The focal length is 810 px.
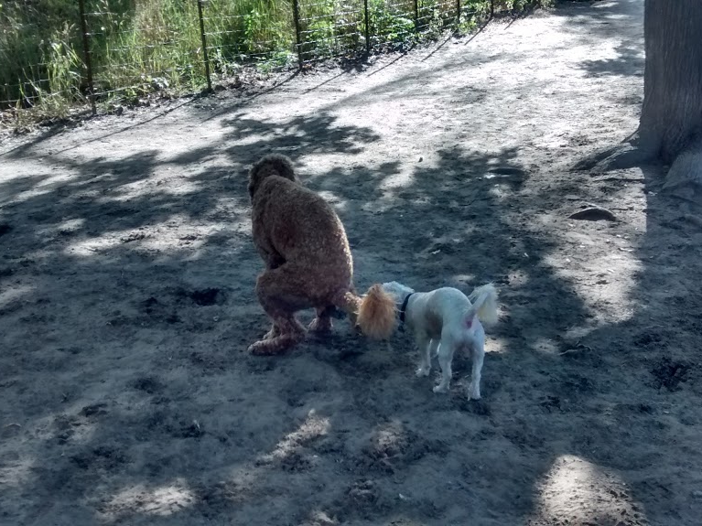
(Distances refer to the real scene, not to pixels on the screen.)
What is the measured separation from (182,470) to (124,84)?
9170 mm

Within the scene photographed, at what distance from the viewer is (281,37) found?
44.6 feet

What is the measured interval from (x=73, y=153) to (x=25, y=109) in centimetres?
197

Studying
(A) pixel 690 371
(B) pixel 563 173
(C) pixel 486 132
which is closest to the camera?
(A) pixel 690 371

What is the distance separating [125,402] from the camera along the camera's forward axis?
4354mm

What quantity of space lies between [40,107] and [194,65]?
250cm

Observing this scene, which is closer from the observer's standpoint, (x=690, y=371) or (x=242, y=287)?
(x=690, y=371)

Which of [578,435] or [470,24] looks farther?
[470,24]

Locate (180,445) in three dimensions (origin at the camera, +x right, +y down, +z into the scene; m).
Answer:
(-0.84, 0.90, 3.98)

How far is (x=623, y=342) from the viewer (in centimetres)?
481

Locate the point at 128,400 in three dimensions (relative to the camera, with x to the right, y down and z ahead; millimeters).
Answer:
(-1198, 740, 4373)

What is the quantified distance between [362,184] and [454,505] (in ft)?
15.4

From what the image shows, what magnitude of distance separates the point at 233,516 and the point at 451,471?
1013 millimetres

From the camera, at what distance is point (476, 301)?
4.06 meters

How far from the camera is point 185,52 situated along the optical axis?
12.5m

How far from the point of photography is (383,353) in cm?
481

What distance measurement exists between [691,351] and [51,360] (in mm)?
3780

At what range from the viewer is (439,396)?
4.32 meters

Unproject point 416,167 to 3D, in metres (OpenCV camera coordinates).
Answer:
(0.68, -0.98, 8.24)

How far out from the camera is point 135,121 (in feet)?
35.7

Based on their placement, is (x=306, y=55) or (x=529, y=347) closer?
(x=529, y=347)

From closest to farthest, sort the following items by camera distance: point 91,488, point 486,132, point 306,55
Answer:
point 91,488
point 486,132
point 306,55

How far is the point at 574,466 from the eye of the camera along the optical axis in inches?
148
